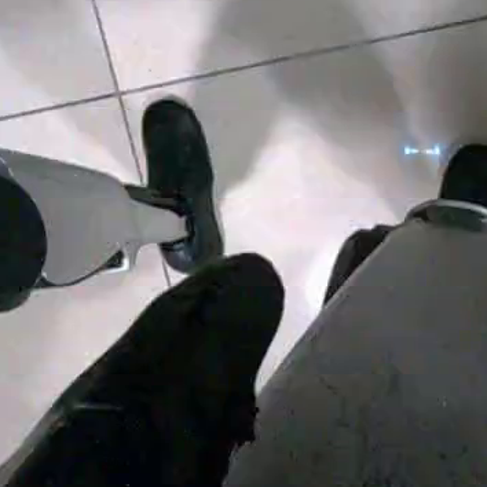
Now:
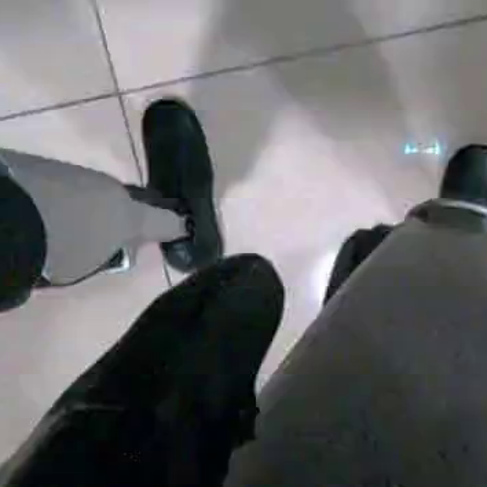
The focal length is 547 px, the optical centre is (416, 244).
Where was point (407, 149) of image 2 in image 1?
[407, 149]
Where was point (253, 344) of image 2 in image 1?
on the gripper
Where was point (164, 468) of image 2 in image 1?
on the gripper
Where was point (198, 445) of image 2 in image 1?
on the gripper
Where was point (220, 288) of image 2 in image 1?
on the gripper
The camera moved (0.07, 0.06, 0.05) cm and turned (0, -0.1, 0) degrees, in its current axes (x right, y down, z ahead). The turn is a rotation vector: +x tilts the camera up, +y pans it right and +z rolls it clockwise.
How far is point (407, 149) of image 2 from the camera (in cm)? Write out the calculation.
In image 1: (407, 149)
Lens distortion: small
Corrected for the turn = (407, 149) rotated by (0, 0.1, 0) degrees = (408, 149)
Disparity in x = 408 - 407 = 1 px, too small to triangulate
Depth by eye ~ 56.9 cm
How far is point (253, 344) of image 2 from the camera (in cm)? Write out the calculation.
In image 1: it moves with the camera, so can't triangulate
Depth by eye ~ 9.0 cm
